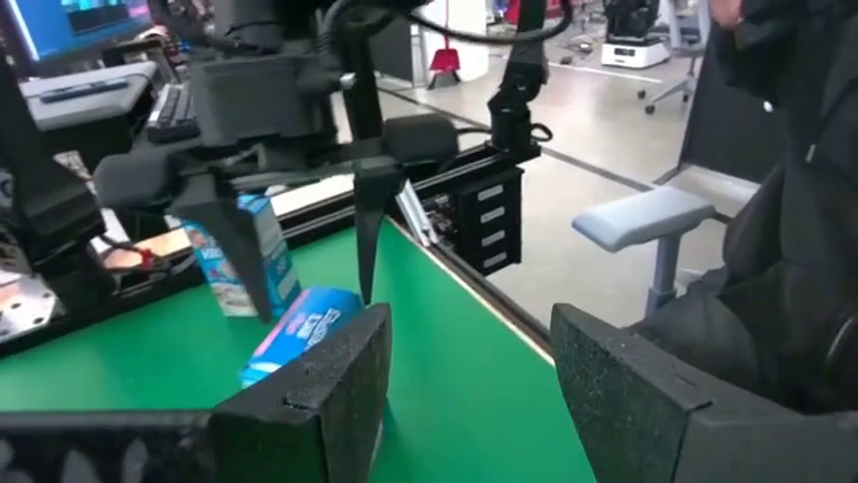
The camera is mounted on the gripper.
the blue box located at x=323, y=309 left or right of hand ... left
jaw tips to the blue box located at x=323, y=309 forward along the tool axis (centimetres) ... 13
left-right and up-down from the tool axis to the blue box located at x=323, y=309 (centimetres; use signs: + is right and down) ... [-7, 7]
